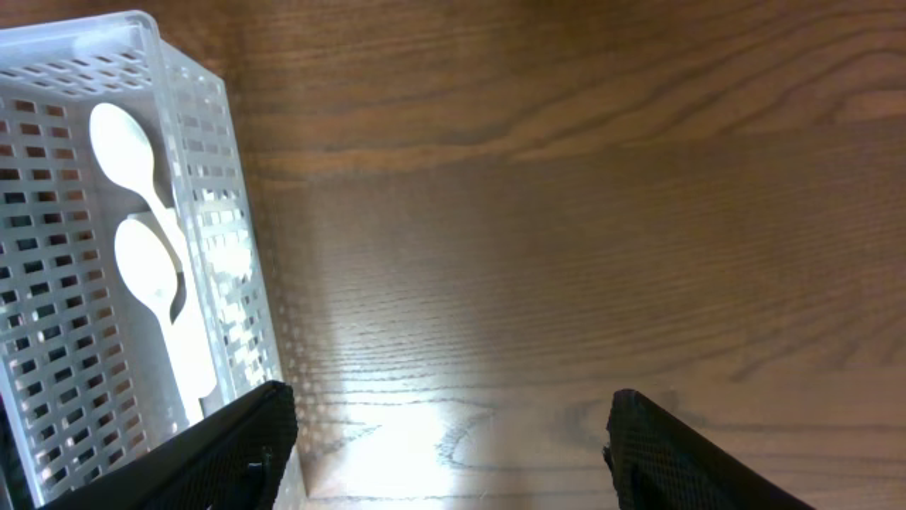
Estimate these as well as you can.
Query: For this image, determine the depth of the white basket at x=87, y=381. Give it in cm. Number only.
Result: 29.2
Query: For this image, determine the depth of the white spoon at x=143, y=259. Give it in cm. Number only.
Result: 30.8
Query: Sideways move to line up with the white basket, please. Give it in cm. Number only. Positive means right.
Result: -23.3
Query: Horizontally speaking, is the white spoon at x=143, y=259 right of the tool tip? (yes/no)
Result: no
